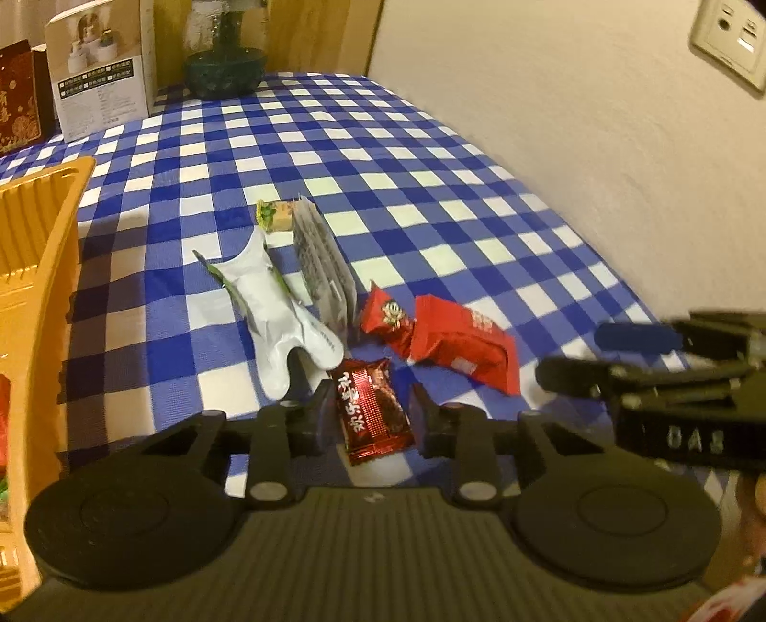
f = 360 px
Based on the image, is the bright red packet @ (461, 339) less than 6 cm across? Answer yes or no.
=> yes
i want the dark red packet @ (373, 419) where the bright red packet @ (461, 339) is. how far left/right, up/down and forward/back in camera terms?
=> right by 5 cm, up by 3 cm, forward by 3 cm
